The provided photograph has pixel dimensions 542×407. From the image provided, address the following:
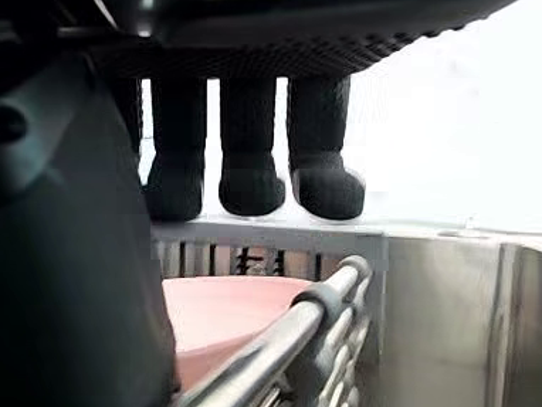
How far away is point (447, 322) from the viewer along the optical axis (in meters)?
0.26

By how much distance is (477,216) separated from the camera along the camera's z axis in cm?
41.4

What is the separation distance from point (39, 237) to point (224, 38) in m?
0.04

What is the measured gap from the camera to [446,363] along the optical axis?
0.859 ft

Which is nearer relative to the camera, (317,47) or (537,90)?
(317,47)

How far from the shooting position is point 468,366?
10.17 inches

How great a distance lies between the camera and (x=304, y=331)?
9.6 centimetres

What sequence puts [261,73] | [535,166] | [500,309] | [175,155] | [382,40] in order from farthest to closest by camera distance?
[535,166] → [500,309] → [175,155] → [261,73] → [382,40]

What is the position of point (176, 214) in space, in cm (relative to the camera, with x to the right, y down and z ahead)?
(-2.9, 0.3, 13.0)

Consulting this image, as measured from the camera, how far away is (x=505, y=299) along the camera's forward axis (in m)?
0.25

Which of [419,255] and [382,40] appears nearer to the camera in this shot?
[382,40]

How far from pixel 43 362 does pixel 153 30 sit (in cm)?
4.5

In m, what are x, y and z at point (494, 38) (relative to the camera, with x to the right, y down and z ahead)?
(0.200, -0.149, 0.413)

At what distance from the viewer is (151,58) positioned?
0.09 m

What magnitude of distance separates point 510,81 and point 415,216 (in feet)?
0.47

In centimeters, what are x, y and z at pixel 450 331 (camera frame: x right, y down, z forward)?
(10.2, 7.3, 26.1)

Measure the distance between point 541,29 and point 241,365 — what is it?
0.45 metres

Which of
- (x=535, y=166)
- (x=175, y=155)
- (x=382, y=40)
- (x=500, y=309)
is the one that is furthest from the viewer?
(x=535, y=166)

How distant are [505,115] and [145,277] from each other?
428 millimetres

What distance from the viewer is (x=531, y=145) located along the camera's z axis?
40.4 centimetres

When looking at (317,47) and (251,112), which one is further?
(251,112)

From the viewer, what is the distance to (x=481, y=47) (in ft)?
1.36
